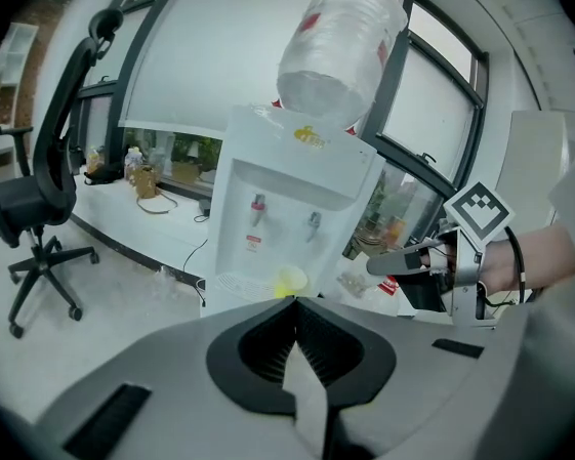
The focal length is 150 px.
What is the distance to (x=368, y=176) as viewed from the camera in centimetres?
26.2

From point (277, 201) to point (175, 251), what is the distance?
69.0 centimetres

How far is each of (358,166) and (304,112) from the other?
17.5 cm

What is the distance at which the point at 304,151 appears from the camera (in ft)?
0.80

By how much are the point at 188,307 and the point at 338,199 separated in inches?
33.87

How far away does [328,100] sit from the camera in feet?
0.85

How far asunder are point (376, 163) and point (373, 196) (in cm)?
79.3

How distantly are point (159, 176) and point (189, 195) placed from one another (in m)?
0.32

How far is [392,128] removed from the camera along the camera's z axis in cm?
72.1

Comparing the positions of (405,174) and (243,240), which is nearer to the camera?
(243,240)

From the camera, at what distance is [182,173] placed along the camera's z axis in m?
0.90

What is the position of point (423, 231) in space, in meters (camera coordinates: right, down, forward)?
(1.165, 0.016, 1.060)

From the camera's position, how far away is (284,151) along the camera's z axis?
0.25 meters

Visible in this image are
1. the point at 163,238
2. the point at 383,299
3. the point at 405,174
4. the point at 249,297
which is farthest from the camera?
the point at 405,174

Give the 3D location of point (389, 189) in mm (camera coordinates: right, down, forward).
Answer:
(689, -275, 903)

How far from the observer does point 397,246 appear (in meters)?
1.13

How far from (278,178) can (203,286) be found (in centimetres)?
77.6

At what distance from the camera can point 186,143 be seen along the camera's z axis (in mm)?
816

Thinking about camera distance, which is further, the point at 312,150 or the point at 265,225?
the point at 265,225

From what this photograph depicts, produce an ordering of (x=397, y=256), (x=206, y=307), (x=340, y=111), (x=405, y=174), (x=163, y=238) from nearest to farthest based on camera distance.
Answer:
(x=397, y=256), (x=340, y=111), (x=206, y=307), (x=163, y=238), (x=405, y=174)

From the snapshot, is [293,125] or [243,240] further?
[243,240]

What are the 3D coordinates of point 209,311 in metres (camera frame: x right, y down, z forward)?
(-0.260, 0.273, 0.454)

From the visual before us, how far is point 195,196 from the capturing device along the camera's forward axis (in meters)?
0.88
